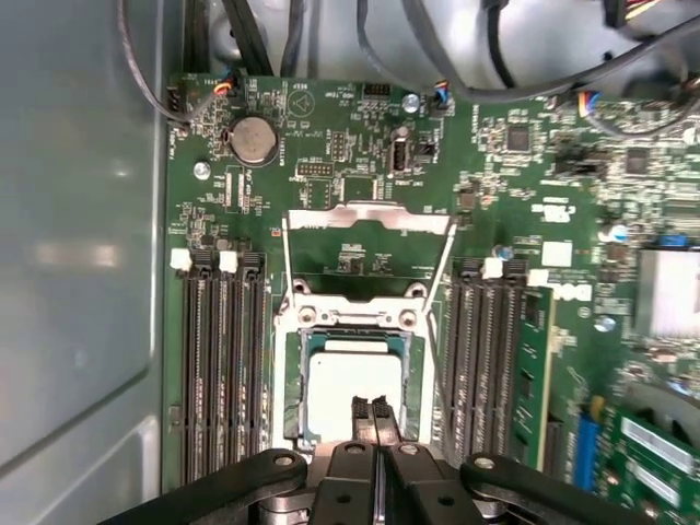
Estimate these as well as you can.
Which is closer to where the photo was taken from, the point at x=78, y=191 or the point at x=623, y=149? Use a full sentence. For the point at x=78, y=191 versus the point at x=623, y=149, closer to the camera is the point at x=78, y=191.
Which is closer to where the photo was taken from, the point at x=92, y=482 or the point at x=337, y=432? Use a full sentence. For the point at x=92, y=482 versus the point at x=337, y=432, closer to the camera is the point at x=92, y=482.
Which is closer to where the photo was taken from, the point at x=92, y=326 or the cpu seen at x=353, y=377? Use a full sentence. For the point at x=92, y=326 versus the cpu seen at x=353, y=377, closer to the camera is the point at x=92, y=326.
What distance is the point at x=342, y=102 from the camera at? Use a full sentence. The point at x=342, y=102 sits 20.2 cm from the camera.
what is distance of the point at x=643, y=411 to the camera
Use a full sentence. In this image, the depth of the point at x=643, y=411 is roughly 18.0 cm.
